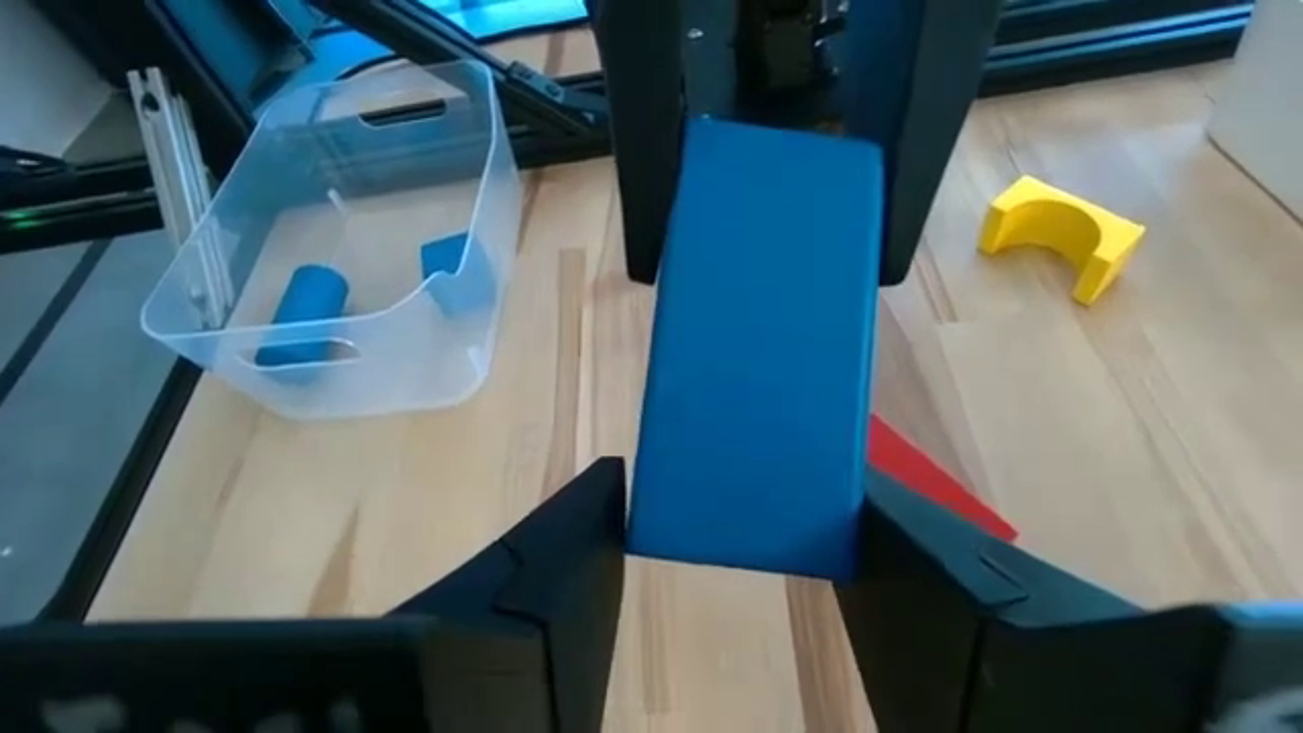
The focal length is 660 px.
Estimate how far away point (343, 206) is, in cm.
44.3
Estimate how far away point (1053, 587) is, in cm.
6.3
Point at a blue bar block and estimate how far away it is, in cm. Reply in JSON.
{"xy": [748, 477], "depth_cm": 8.6}
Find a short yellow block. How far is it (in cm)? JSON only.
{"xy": [1043, 216], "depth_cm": 32.1}
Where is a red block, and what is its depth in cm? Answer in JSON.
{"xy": [898, 459], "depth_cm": 26.7}
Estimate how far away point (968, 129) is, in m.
0.399
